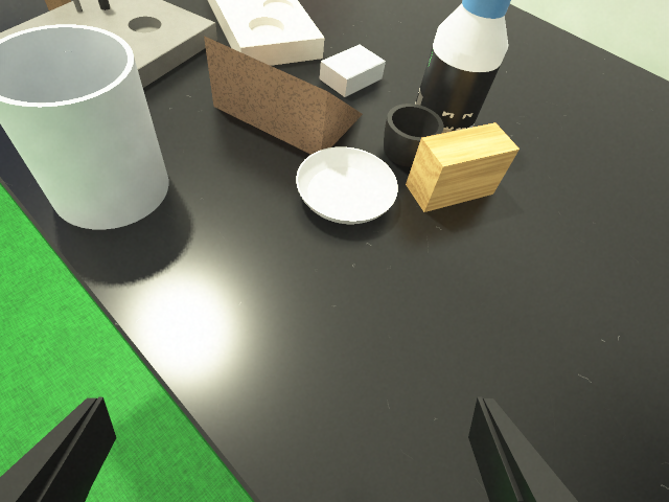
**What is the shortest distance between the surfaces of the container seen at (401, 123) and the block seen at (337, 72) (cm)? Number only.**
5.8

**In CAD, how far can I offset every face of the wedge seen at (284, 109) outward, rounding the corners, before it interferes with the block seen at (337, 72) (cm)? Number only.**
1.0

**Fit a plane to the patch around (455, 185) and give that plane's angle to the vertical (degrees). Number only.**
0

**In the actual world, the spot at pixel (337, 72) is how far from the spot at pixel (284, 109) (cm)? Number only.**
8.3

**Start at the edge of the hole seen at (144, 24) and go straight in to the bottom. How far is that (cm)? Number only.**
0.9

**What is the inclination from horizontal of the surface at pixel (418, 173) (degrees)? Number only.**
90

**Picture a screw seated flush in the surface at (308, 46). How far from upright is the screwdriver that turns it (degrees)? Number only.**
90

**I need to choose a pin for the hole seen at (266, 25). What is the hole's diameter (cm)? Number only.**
3.2

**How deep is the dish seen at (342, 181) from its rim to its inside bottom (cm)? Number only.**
1.2

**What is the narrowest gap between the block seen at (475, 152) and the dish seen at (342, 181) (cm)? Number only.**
1.3

